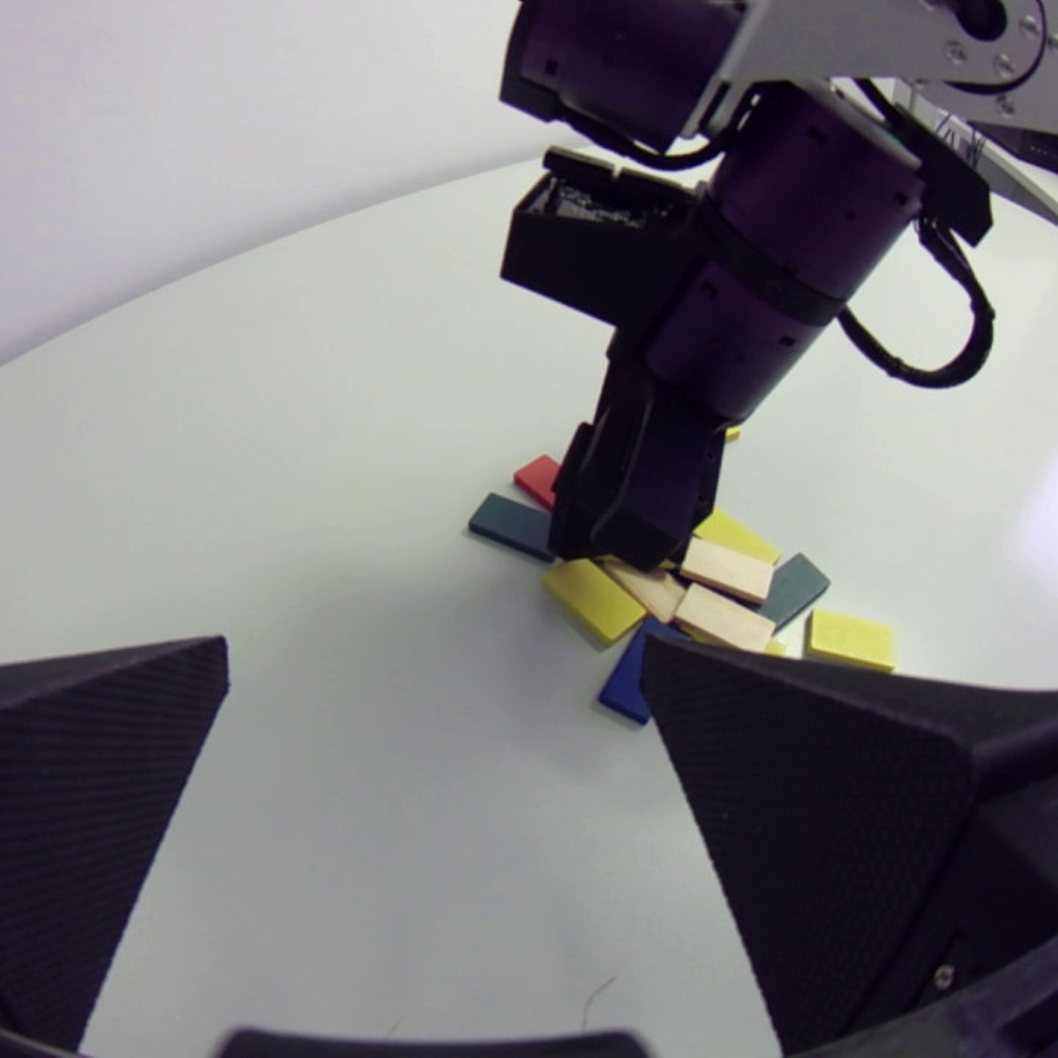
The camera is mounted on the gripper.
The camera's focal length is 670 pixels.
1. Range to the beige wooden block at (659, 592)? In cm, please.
26.3 cm
